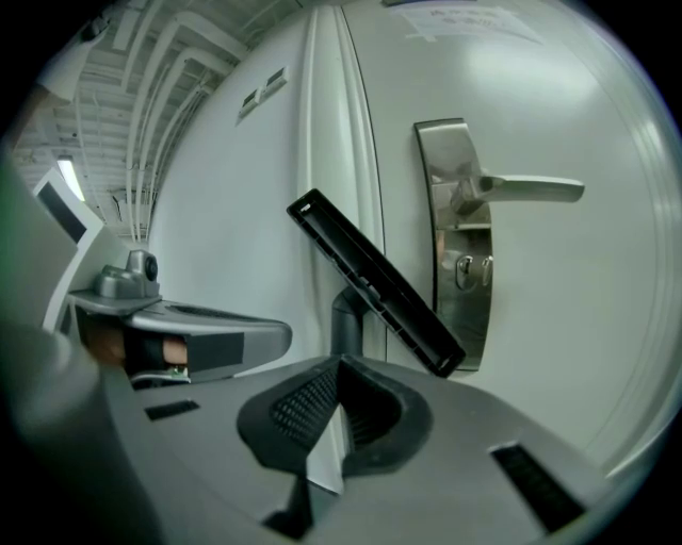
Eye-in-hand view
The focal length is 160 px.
What's the camera's distance to pixel (321, 333) in centimetres?

22

Which has the larger depth value, pixel (374, 204) or pixel (248, 207)?

pixel (248, 207)

Let me know the depth of the dark grey wand @ (346, 320). Use centimetres.

17

What's the distance to pixel (285, 144) from the camera position in centimetres?

26

Measured from the camera, is pixel (473, 324) farther than pixel (194, 270)? Yes or no?

No.

